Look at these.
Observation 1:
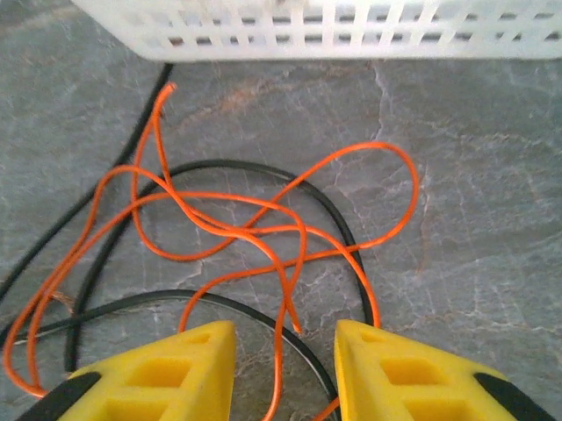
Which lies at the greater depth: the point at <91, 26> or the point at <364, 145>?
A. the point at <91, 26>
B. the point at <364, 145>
A
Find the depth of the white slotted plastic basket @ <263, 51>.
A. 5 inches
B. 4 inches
A
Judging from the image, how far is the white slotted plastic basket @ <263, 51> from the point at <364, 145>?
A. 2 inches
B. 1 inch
A
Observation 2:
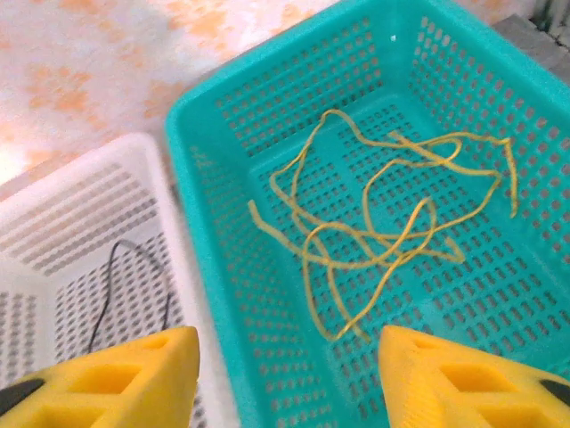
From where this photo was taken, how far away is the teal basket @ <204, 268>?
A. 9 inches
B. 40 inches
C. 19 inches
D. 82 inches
A
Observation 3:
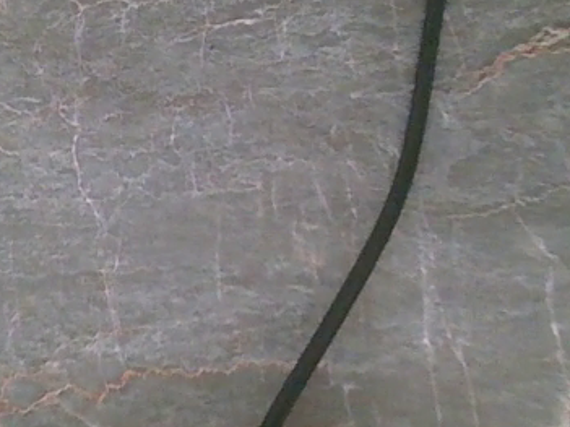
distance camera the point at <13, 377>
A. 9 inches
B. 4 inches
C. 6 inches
B
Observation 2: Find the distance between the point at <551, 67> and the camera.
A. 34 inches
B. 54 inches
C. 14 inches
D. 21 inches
C
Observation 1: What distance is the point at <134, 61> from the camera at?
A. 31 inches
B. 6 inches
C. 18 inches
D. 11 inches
B
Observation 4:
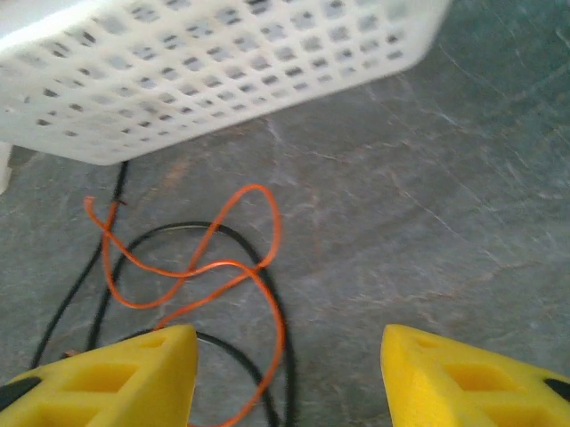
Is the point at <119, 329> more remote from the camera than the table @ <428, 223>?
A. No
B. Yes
B
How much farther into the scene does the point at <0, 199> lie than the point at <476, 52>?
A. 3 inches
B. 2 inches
A
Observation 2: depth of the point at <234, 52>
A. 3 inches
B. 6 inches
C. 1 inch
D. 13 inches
D
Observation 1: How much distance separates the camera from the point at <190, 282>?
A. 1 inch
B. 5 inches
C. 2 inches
B
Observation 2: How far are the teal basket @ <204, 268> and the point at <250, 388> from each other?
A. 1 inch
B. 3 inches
B
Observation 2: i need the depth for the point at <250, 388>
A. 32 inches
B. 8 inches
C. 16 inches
B
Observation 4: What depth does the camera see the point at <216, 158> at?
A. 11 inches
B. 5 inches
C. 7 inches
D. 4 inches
C
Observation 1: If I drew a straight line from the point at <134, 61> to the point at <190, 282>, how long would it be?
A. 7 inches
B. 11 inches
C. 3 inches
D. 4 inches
D
